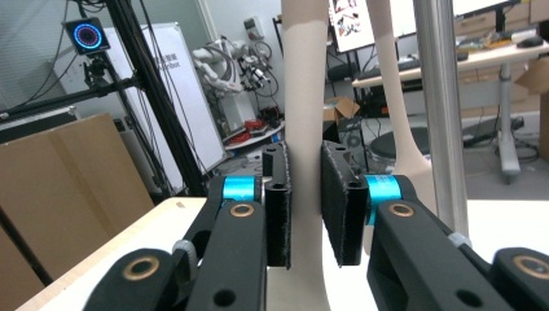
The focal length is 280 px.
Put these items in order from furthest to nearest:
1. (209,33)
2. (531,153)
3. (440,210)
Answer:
(209,33) → (531,153) → (440,210)

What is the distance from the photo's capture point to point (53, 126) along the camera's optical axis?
189.4 cm

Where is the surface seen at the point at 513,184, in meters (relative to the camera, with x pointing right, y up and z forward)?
(1.205, -0.147, 1.408)

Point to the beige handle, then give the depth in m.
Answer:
(304,97), 0.097 m

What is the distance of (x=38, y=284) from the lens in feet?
5.41

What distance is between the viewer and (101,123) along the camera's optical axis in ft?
6.41

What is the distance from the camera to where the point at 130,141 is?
2203 mm

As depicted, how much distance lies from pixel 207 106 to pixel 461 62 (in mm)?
2089

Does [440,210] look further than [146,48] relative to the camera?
No

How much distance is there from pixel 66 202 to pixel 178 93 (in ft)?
3.77

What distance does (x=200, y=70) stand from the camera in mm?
2839

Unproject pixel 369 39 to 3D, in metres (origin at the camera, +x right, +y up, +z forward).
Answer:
(0.564, 0.689, 1.664)

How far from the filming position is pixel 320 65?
0.10m

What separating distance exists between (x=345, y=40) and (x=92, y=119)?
5.749ft

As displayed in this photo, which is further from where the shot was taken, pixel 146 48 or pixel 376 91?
pixel 376 91

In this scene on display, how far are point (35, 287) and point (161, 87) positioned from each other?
4.575 feet

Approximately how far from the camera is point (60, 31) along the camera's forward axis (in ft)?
8.16

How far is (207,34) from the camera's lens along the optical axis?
358.6cm
